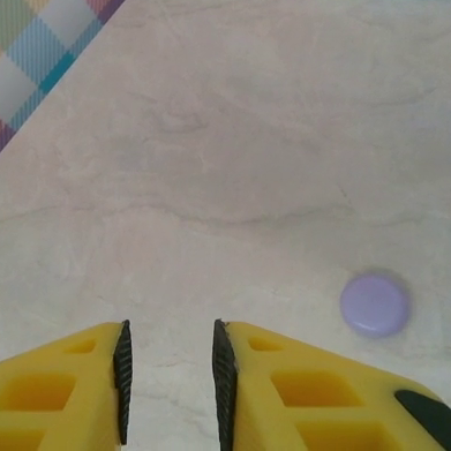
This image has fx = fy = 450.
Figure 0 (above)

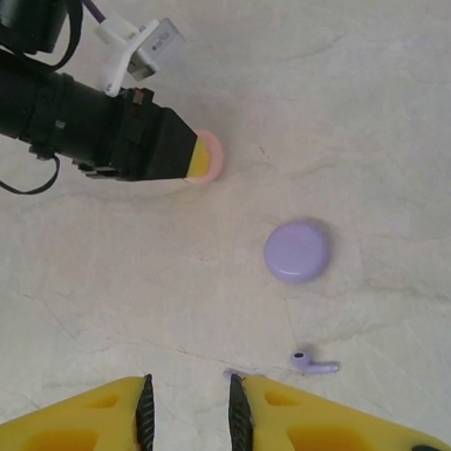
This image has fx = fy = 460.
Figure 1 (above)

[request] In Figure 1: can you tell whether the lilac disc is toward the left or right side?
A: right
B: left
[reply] A
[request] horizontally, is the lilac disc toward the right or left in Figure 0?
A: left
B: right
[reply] B
